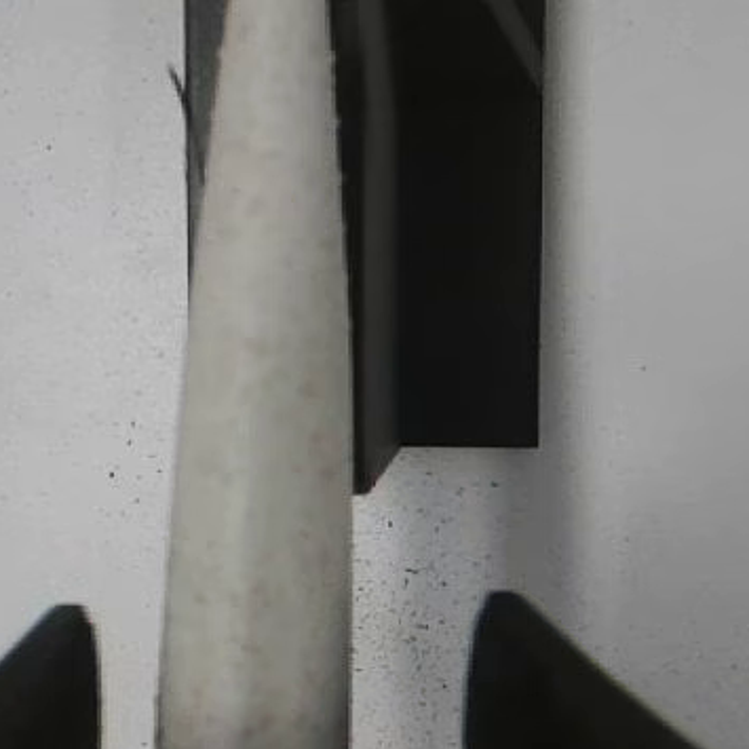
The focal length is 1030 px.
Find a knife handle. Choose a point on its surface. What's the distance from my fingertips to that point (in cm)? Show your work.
Where the fingertips would meet: at (285, 684), depth ≈ 12.1 cm
Knife handle: at (252, 425), depth ≈ 9.7 cm
Ahead = object depth − fingertip depth = 9.7 − 12.1 = -2.4 cm
Right of the fingertips ≈ -0.3 cm
Down from the fingertips ≈ -2.9 cm
Distance = √(ahead² + right² + down²) = √((-2.4)² + (-0.3)² + (-2.9)²) = 3.8 cm
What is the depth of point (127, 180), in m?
0.239
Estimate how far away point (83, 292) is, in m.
0.243
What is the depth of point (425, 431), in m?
0.232
